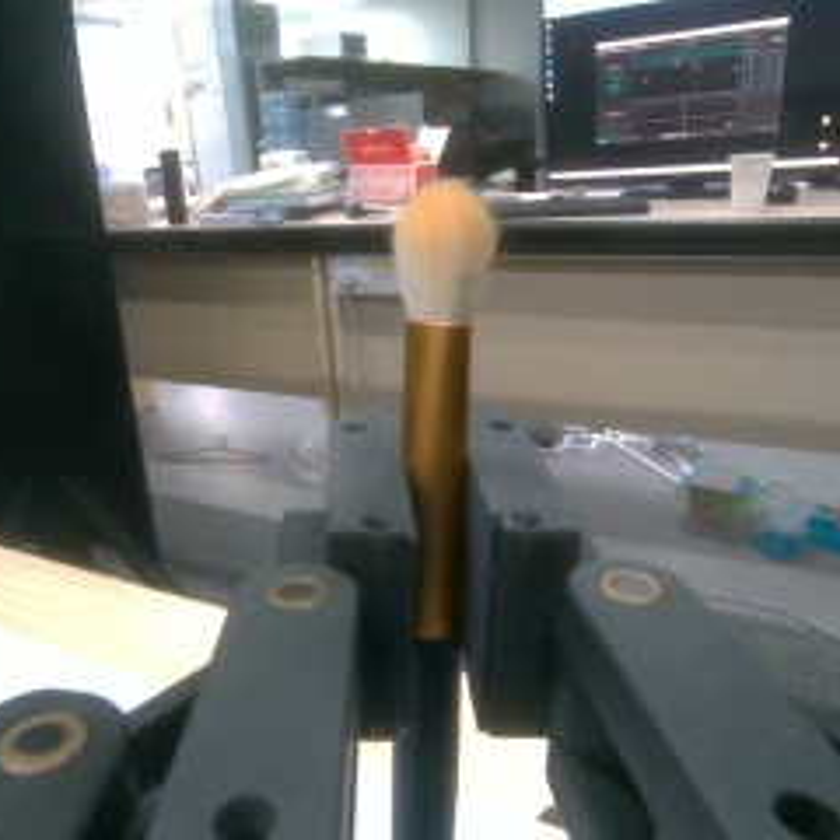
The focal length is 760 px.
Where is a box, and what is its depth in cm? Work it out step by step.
Position in the image: (393, 166)
Edges: (348, 164), (435, 164)
Size in pixels = 435 - 348 = 87 px
Physical size: about 21.2 cm
Distance from the camera = focal length * physical size / size in pixels = 760 * 21.2 / 87 = 185.2 cm
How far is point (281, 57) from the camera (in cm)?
376.9
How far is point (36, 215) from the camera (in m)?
1.29
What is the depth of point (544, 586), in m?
0.08
